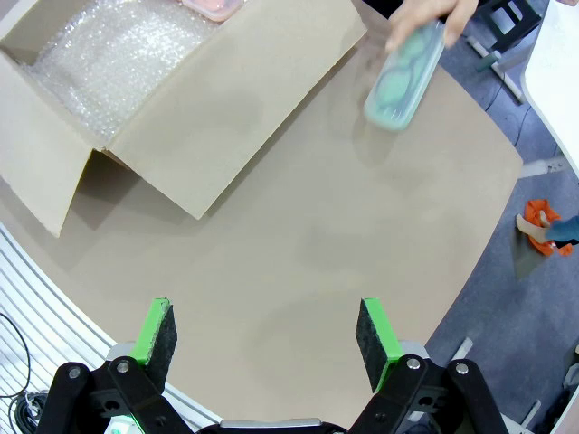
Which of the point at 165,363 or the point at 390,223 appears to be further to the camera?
the point at 390,223

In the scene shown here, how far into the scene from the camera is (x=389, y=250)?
416 mm

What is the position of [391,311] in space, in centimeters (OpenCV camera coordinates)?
(13.5, 11.8, 41.4)

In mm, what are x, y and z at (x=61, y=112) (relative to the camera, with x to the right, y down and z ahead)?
(-250, -121, 282)

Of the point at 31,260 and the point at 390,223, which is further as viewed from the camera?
the point at 31,260

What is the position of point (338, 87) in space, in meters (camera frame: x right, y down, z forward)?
(0.065, -0.182, 0.410)

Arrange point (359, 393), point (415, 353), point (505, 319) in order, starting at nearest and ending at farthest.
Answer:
point (415, 353) < point (359, 393) < point (505, 319)

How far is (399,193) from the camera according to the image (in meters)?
0.42

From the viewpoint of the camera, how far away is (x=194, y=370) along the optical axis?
0.37 meters

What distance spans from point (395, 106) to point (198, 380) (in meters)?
0.43

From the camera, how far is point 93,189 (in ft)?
1.17

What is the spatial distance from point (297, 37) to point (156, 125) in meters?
0.19

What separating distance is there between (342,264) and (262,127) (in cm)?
19.2

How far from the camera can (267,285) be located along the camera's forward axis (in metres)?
0.39

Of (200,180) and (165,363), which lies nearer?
(165,363)

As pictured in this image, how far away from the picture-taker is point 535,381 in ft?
4.96

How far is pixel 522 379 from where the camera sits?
1484 mm

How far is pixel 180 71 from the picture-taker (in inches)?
11.02

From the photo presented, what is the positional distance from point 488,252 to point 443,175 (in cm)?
128.7

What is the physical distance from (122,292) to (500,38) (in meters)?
2.21

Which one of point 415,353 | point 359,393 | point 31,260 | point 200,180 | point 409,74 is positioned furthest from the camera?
point 31,260

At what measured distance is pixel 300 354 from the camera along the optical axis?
0.39 meters

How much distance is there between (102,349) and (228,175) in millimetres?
397
